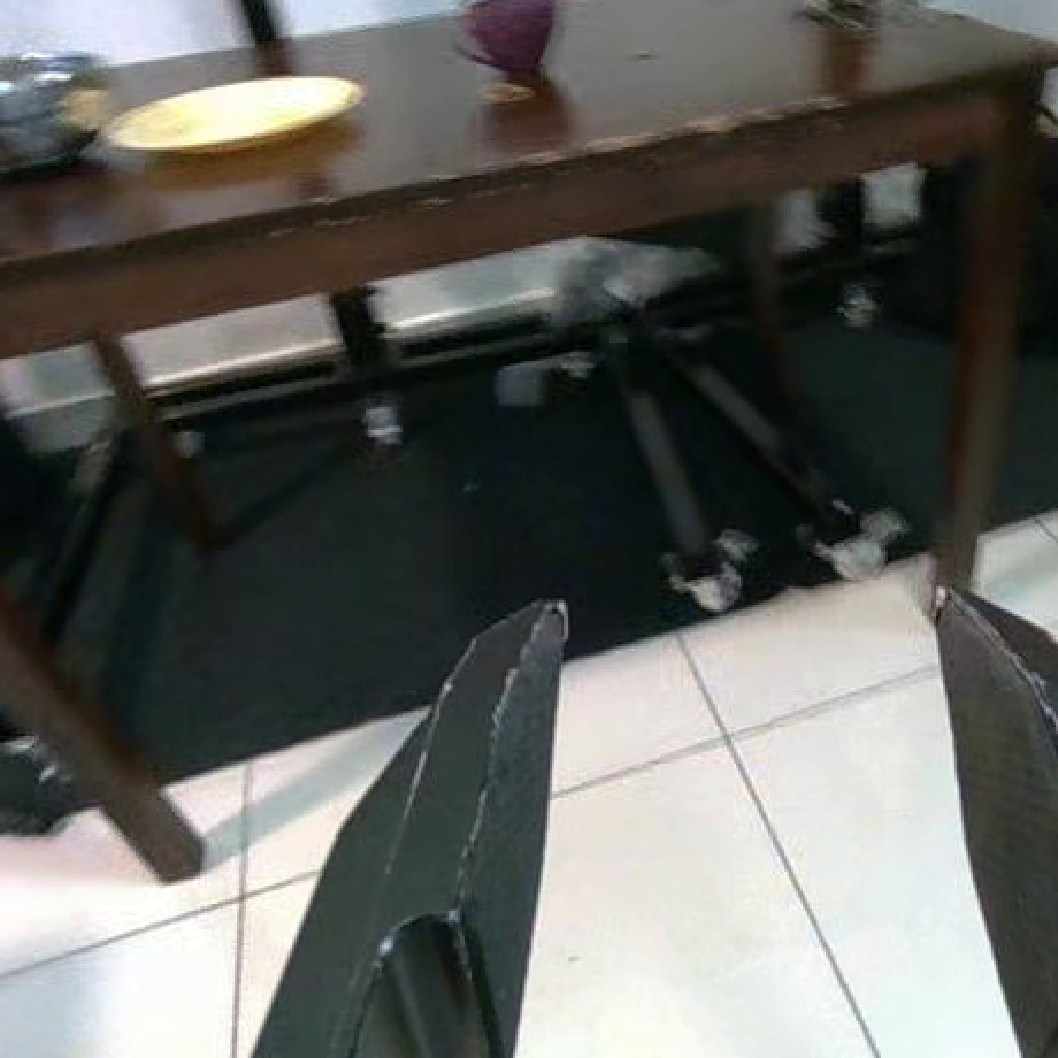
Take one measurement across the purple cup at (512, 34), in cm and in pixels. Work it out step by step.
Real size: about 7.6 cm
Edges: (465, 34), (553, 34)
Size in the image = 553 - 465 = 88 px
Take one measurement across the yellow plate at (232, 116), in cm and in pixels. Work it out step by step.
Real size: about 21.6 cm
Edges: (104, 136), (361, 96)
Size in the image = sqrt((361 - 104)^2 + (136 - 96)^2) = 260 px
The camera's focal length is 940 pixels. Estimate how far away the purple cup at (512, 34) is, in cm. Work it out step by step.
Distance = focal length * real size / size in the image = 940 * 7.6 / 88 = 81.2 cm
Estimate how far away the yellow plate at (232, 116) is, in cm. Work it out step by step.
Distance = focal length * real size / size in the image = 940 * 21.6 / 260 = 78.1 cm
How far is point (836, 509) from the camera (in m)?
1.186
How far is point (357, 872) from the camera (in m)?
0.073
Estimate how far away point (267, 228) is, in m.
0.655
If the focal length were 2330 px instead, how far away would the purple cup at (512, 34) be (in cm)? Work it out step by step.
Distance = focal length * real size / size in the image = 2330 * 7.6 / 88 = 201.2 cm
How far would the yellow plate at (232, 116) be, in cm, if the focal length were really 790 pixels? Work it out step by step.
Distance = focal length * real size / size in the image = 790 * 21.6 / 260 = 65.6 cm
